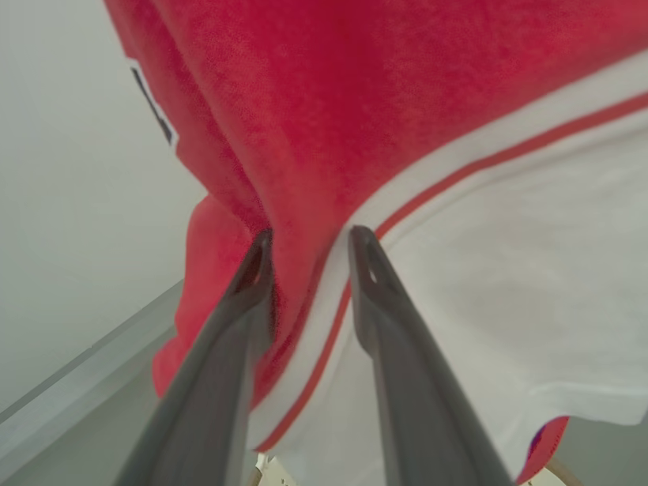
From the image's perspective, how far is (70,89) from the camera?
0.57 meters

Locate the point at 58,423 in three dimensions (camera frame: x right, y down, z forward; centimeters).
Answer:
(-50.2, 34.2, 70.4)

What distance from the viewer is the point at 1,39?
1.576 feet

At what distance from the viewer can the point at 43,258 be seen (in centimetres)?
62.7

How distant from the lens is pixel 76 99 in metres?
0.58

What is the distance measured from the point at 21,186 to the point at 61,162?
69 millimetres

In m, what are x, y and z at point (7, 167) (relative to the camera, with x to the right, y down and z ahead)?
(-0.478, -0.114, 0.542)

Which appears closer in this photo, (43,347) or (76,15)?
(76,15)

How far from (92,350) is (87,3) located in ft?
2.09

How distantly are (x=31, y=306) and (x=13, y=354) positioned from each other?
0.09 metres

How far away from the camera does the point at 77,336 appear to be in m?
0.73

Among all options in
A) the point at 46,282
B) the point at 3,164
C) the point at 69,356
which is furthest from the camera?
the point at 69,356

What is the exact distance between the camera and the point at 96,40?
0.58m

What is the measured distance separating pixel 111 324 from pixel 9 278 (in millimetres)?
219

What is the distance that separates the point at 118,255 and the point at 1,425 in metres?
0.37

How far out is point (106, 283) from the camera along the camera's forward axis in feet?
2.40

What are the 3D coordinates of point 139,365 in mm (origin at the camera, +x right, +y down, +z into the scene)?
(-369, 245, 762)

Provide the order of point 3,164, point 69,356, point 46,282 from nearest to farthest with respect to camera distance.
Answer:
point 3,164 < point 46,282 < point 69,356

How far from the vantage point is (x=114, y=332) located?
0.80 m

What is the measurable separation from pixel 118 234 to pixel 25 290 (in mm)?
178

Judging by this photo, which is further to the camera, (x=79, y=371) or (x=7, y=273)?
(x=79, y=371)

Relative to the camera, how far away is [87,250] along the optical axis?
26.85 inches

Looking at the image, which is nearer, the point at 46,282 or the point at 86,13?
the point at 86,13
